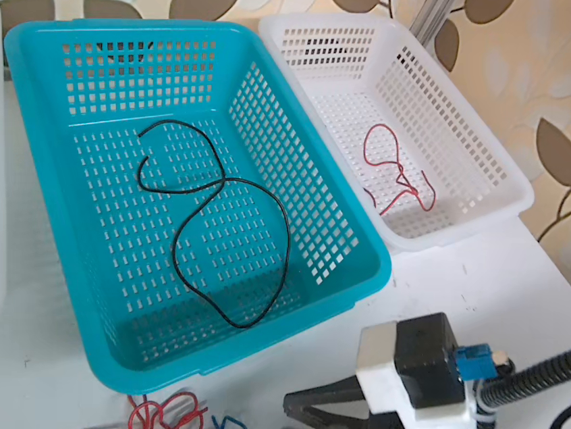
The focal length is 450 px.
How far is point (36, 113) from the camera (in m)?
0.374
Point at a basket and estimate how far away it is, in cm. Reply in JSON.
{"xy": [106, 78], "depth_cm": 49.3}
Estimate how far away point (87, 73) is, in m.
0.478
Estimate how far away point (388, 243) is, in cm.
43.7
